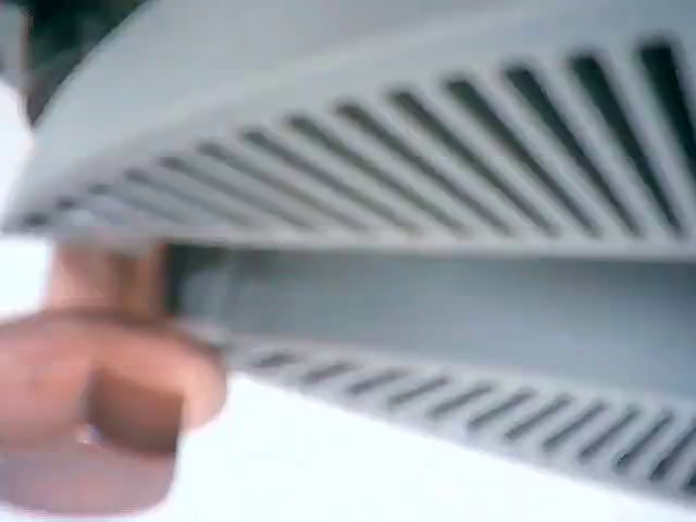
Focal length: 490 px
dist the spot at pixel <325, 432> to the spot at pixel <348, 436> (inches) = 0.5
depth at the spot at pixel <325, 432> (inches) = 9.3
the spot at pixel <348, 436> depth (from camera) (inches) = 9.2
